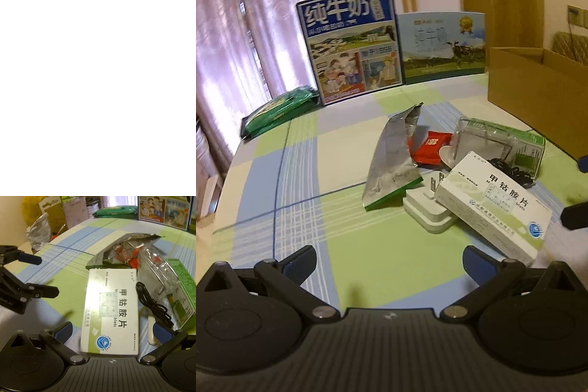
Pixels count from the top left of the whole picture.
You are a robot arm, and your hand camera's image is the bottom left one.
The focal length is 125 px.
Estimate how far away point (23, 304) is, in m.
0.102
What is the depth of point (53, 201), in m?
1.035
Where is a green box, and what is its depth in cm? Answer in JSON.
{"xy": [189, 291], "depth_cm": 14.3}
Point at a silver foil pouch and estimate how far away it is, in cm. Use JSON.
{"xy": [126, 244], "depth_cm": 24.5}
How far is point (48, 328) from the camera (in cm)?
18.5
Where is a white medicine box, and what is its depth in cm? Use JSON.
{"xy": [111, 308], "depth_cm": 15.5}
